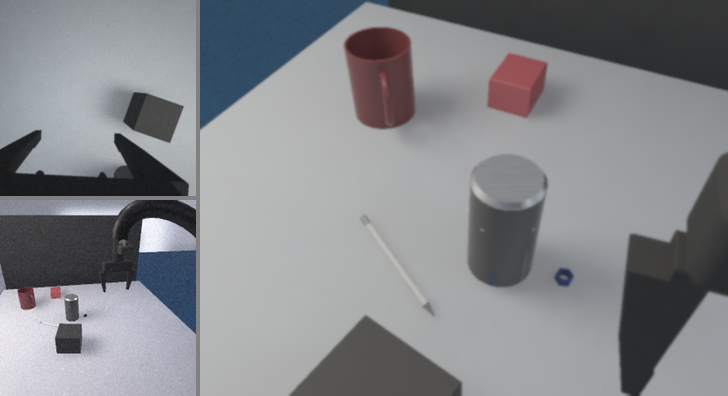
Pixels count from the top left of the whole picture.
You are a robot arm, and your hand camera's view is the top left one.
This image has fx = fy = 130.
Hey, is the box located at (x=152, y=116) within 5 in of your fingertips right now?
no
